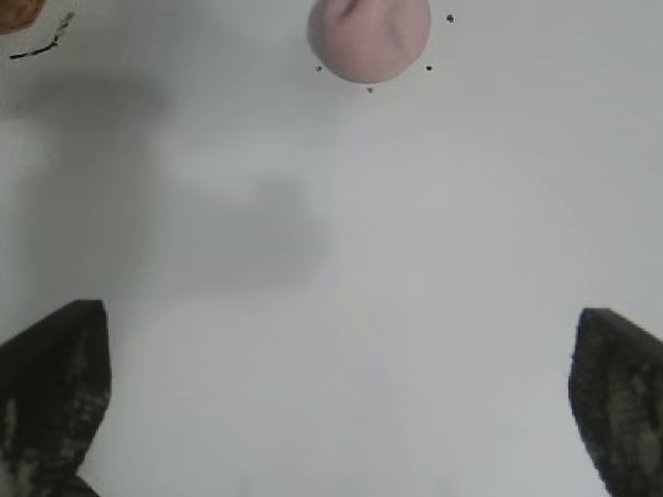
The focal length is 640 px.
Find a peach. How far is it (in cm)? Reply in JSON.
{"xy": [370, 24], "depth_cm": 36.2}
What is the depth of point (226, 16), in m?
0.411
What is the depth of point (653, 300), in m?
0.355
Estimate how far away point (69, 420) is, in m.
0.105
